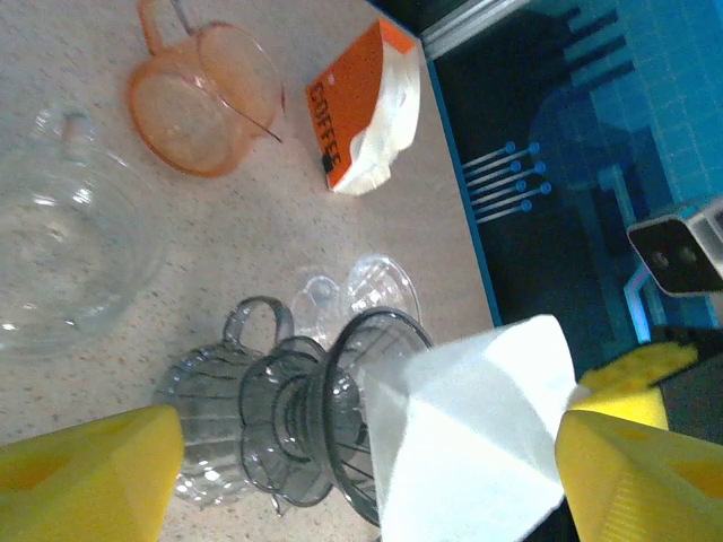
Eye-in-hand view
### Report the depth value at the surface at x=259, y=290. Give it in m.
0.388 metres or so.

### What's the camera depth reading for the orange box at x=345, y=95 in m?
0.461 metres from the camera.

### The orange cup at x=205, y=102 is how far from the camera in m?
I'd estimate 0.393 metres.

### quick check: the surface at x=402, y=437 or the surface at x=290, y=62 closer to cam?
That's the surface at x=402, y=437.

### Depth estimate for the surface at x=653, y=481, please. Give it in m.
I'd say 0.063 metres.

